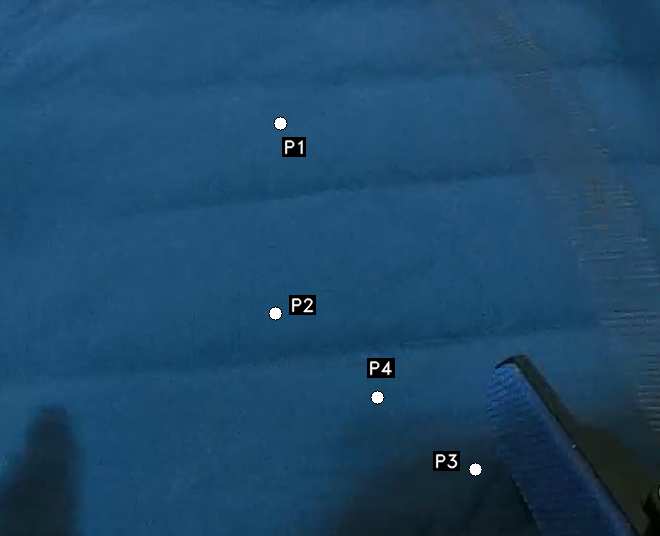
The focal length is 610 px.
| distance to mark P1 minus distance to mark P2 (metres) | 0.037 |
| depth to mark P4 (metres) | 0.135 |
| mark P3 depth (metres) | 0.126 |
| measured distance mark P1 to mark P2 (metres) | 0.067 |
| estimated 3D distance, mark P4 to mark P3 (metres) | 0.028 |
